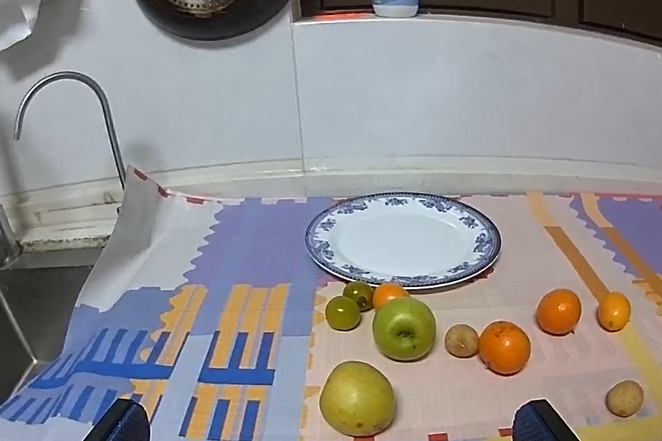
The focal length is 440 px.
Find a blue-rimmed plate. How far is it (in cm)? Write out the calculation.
Pixel: (417, 241)
Edge pixels: (305, 241), (500, 241)
Size in pixels = 500 - 305 = 195 px
Actual size ≈ 21.8 cm
Distance = focal length · actual size / size in pixels = 440 · 21.8 / 195 = 49.2 cm
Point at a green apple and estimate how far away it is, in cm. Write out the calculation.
Pixel: (406, 322)
Edge pixels: (372, 328), (435, 328)
Size in pixels = 435 - 372 = 63 px
Actual size ≈ 4.8 cm
Distance = focal length · actual size / size in pixels = 440 · 4.8 / 63 = 33.5 cm
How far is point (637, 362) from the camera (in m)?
0.31
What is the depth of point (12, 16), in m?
0.40
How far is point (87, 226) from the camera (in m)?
0.61
